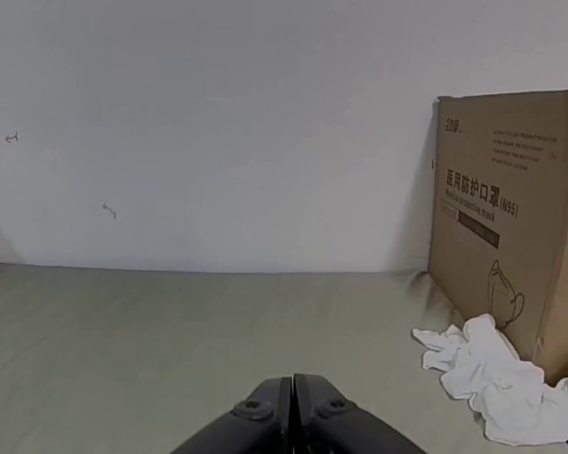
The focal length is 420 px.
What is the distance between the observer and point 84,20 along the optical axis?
1.01m

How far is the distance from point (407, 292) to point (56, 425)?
835 mm

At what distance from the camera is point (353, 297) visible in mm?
1004

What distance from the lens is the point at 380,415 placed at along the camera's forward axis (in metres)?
0.58

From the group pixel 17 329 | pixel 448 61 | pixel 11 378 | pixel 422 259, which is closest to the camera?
pixel 11 378

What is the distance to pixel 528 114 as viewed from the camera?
2.012 ft

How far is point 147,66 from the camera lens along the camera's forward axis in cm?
105.0

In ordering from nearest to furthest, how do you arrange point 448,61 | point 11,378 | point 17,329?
point 11,378 → point 17,329 → point 448,61

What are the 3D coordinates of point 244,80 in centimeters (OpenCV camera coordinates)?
(-10.7, -38.7, 105.8)

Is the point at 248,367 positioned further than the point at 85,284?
No

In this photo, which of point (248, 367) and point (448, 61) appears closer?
point (248, 367)

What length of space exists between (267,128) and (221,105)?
138mm

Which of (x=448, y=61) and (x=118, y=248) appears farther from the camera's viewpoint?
(x=118, y=248)

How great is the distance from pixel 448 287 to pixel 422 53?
0.63m

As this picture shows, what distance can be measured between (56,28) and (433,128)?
1132 mm

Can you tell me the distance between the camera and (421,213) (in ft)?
3.76

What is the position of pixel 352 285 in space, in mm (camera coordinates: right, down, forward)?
(179, 154, 1075)

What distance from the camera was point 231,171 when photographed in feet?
3.69

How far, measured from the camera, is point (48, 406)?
1.849ft

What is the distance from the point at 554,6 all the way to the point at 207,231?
4.065ft

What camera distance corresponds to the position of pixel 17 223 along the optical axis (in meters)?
1.18

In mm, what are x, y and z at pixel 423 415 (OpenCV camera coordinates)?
(210, 291, 573)

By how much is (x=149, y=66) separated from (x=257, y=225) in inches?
21.16
